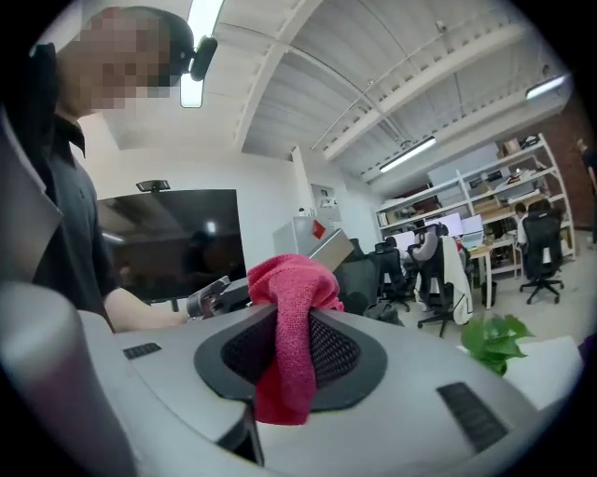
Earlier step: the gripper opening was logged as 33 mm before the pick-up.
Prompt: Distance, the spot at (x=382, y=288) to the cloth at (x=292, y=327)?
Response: About 2.55m apart.

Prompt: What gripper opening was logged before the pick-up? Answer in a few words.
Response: 33 mm

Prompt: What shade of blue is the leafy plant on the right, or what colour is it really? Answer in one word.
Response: Green

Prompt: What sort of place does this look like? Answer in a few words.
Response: An office or workshop

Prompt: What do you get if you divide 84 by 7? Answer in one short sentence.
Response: 84 divided by 7 is 12.

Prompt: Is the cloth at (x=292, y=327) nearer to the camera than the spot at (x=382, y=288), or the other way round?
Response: That would be the cloth at (x=292, y=327).

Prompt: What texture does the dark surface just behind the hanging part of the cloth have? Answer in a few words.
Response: A fine mesh-like grid

